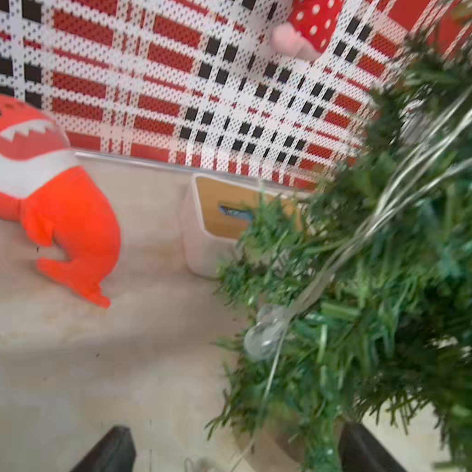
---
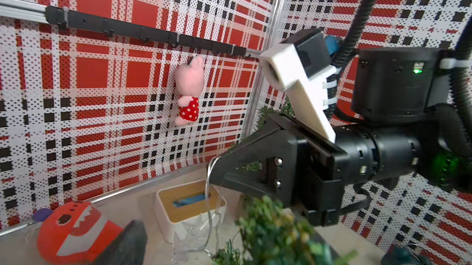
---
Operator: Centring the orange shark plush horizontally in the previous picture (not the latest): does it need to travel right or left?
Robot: Right
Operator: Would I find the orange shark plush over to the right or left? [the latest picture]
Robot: Left
